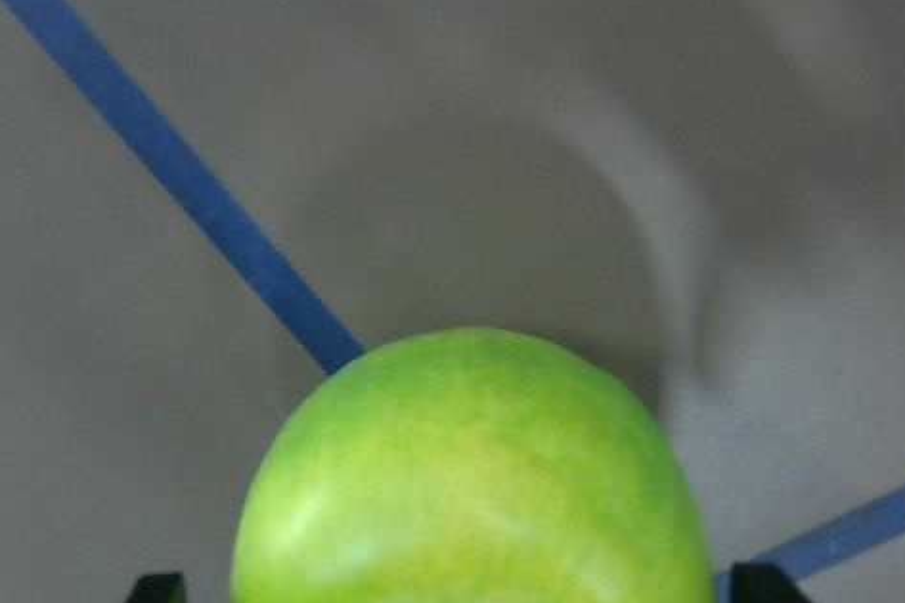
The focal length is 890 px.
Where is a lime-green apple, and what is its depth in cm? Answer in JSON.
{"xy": [469, 546], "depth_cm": 11.6}
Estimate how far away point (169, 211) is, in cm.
17.7
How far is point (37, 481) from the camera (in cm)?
20.8
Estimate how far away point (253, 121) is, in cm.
16.7
